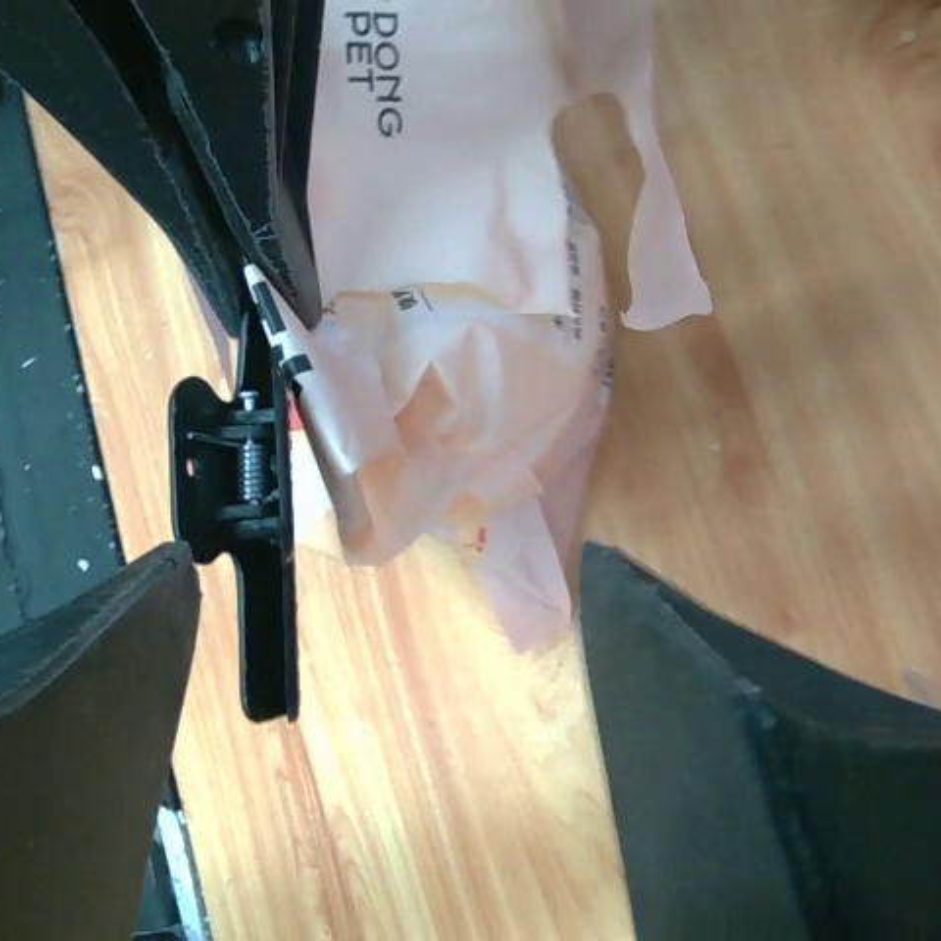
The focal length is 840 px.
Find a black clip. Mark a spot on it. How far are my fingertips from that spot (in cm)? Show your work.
Where the fingertips would meet: pixel (351, 568), depth ≈ 14.9 cm
Black clip: pixel (230, 455), depth ≈ 15.6 cm
Ahead = object depth - fingertip depth = 15.6 - 14.9 = 0.7 cm
Right of the fingertips ≈ -2.3 cm
Down from the fingertips ≈ -2.0 cm
Distance = sqrt(ahead^2 + right^2 + down^2) = sqrt(0.7^2 + (-2.3)^2 + (-2.0)^2) = 3.1 cm
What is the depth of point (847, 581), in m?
0.277
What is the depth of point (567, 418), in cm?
23.2
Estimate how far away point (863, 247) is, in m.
0.280
